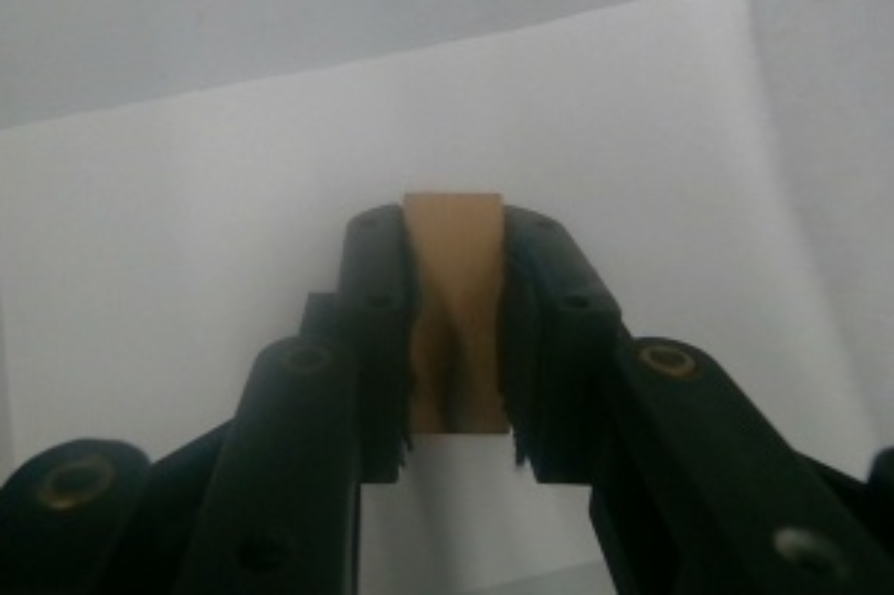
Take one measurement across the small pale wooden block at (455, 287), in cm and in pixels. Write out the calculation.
Physical size ≈ 3.6 cm
Edge pixels: (453, 193), (460, 431)
Size in the image = √((460 − 453)² + (431 − 193)²) = 238 px
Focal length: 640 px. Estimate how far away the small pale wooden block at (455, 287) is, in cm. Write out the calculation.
Distance from the camera = focal length × physical size ÷ size in the image = 640 × 3.6 ÷ 238 = 9.7 cm
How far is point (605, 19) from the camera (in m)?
0.13
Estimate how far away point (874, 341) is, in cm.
11.7
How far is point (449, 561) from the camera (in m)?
0.11
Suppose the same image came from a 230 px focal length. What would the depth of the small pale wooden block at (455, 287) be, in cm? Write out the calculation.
Distance from the camera = focal length × physical size ÷ size in the image = 230 × 3.6 ÷ 238 = 3.5 cm
